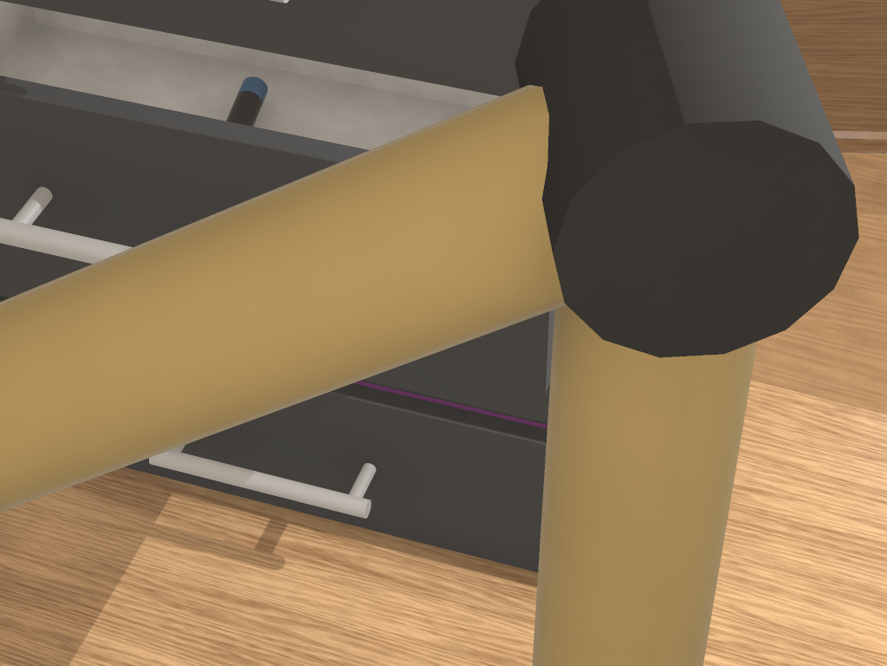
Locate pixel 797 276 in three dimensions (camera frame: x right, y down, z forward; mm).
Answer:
(102, -16, 524)

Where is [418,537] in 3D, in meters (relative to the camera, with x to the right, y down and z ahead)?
(-0.015, 0.120, 1.077)

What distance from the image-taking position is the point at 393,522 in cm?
107.6

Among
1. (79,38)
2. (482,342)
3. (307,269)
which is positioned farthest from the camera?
(79,38)

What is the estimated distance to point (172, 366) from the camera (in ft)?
1.867

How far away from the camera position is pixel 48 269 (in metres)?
0.872

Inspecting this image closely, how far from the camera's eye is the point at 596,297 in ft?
1.715

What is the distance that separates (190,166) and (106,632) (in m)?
0.361

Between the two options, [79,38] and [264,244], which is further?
[79,38]

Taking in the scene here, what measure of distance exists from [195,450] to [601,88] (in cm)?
62.8

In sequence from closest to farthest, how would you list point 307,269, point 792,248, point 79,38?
point 792,248 → point 307,269 → point 79,38

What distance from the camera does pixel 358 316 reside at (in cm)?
55.2

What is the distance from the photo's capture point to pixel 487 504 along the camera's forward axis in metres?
1.038

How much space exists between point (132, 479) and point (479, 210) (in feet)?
2.131

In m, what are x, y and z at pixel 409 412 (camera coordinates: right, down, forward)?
(-0.019, 0.044, 1.009)

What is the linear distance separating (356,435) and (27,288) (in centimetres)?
20.7

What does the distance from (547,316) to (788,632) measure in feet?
1.151

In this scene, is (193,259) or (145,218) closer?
(193,259)

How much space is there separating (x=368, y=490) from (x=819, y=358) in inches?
59.00

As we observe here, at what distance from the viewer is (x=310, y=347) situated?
0.560 metres

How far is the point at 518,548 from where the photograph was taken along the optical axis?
1.054 metres

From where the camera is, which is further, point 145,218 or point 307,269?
point 145,218

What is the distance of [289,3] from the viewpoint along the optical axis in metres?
0.778
